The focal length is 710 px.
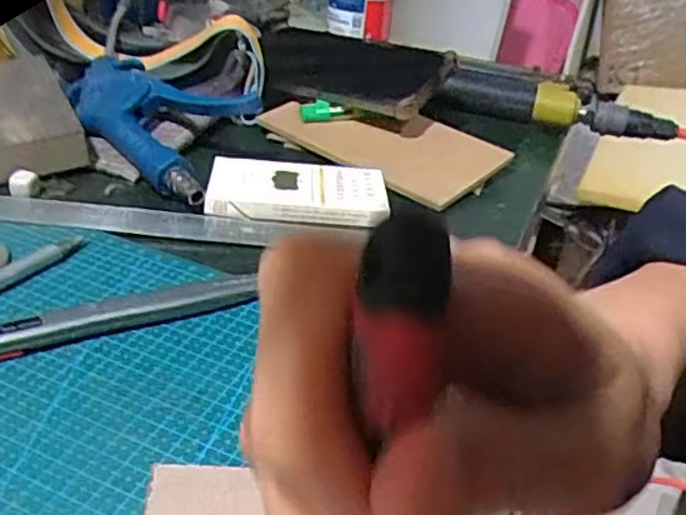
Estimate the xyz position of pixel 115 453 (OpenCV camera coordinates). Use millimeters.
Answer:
(-79, 68, 245)

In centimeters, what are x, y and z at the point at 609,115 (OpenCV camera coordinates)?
(20.7, -11.0, 55.1)

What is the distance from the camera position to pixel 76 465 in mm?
238

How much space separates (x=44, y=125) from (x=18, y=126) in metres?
0.015

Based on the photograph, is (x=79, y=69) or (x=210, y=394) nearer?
(x=210, y=394)

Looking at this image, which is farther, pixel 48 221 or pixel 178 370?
pixel 48 221

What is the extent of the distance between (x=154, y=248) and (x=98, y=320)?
0.078 meters

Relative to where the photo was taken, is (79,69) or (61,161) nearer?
(61,161)

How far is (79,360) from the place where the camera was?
0.283 m

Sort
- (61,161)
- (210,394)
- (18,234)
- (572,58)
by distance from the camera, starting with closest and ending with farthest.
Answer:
(210,394), (18,234), (61,161), (572,58)

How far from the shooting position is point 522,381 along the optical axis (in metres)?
0.129

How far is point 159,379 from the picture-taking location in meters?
0.279

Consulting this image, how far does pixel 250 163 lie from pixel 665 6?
1136mm

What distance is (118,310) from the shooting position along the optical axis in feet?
0.980

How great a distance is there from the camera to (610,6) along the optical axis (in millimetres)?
1304

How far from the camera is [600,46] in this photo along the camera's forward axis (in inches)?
53.91

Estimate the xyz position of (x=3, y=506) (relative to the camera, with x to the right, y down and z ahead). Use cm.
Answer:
(-10.7, 7.8, 22.2)

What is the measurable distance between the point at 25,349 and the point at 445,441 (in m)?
0.227

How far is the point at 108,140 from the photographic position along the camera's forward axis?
0.455 metres

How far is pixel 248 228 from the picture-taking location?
38.9cm

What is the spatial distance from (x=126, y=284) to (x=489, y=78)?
1.189ft

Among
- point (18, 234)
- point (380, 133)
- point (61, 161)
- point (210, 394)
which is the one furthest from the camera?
point (380, 133)

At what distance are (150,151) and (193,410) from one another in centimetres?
20.7
